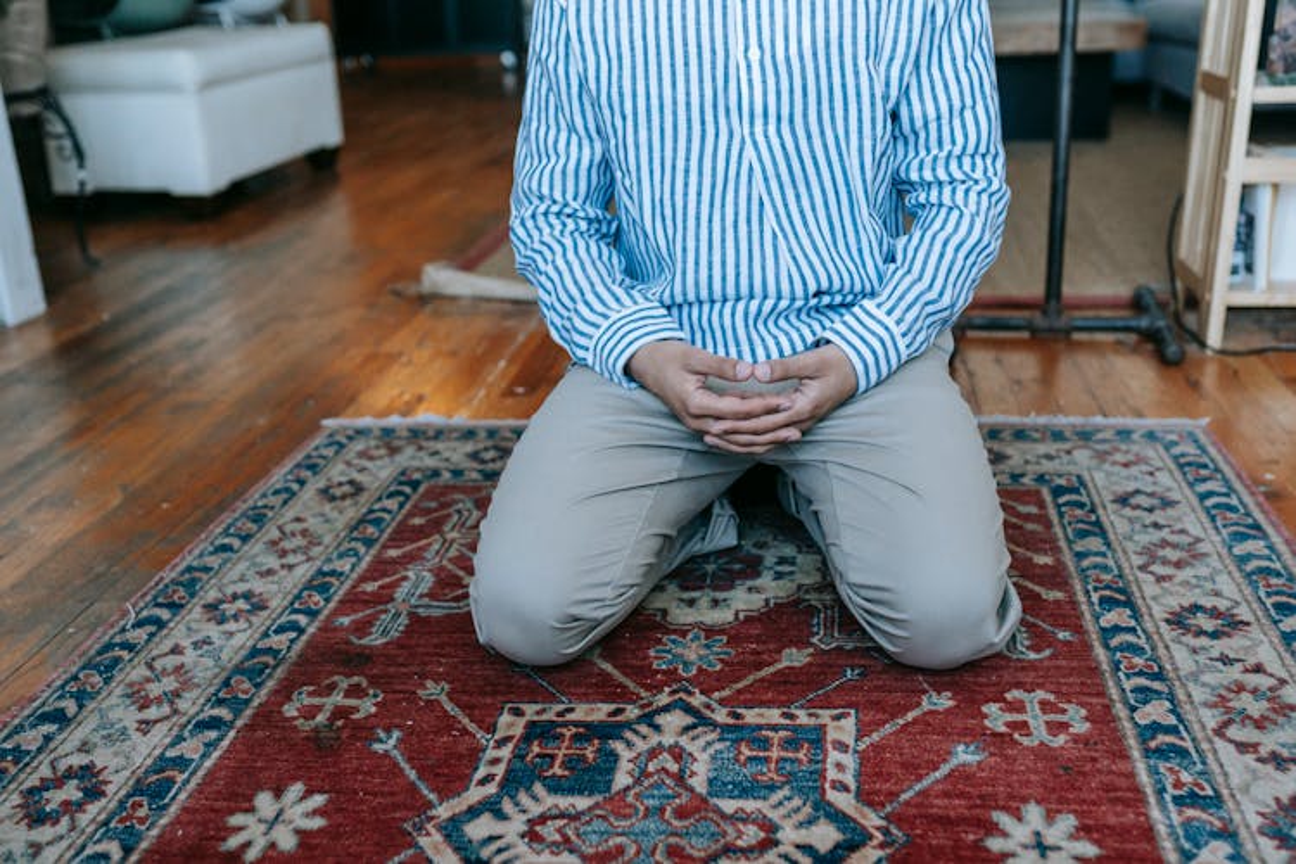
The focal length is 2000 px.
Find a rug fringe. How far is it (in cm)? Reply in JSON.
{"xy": [1025, 422], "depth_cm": 260.2}
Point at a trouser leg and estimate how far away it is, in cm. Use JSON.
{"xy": [911, 515], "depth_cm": 198.5}
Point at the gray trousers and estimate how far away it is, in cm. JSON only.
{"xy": [667, 484], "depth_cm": 208.6}
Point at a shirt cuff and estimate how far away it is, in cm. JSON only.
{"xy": [629, 339], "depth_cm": 207.5}
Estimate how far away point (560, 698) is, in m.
1.993
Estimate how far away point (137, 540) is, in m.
2.381
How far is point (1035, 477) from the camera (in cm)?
242.8
